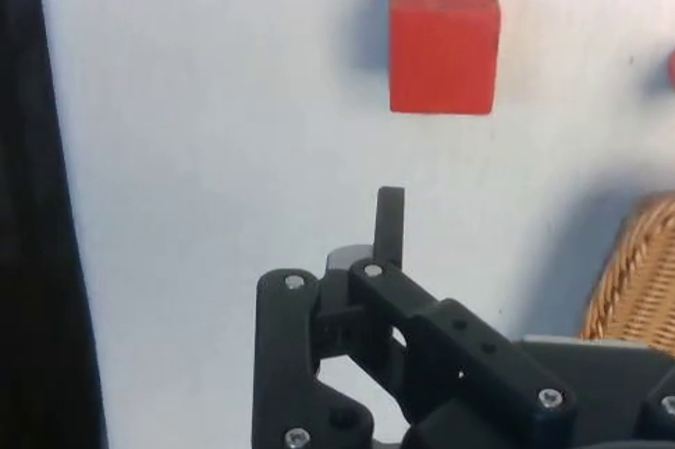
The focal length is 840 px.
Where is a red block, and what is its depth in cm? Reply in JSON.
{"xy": [443, 29], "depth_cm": 37.3}
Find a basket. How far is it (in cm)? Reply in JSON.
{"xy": [642, 302], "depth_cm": 54.0}
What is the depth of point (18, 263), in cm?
124.9
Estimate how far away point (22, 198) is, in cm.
118.8
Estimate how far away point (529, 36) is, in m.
0.429
